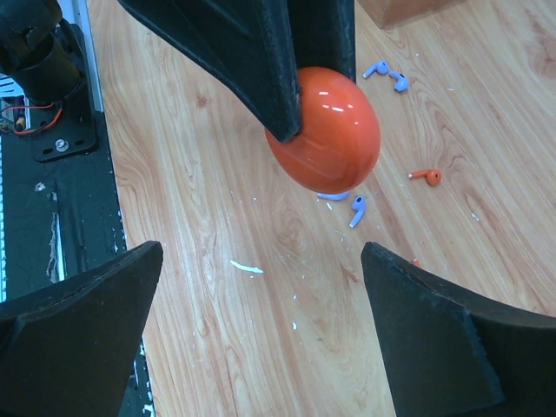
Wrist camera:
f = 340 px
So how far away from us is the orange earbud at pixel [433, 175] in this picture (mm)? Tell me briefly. Looks like 356 millimeters.
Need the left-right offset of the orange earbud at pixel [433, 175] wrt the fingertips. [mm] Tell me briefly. 173 millimeters right to line up with the orange earbud at pixel [433, 175].
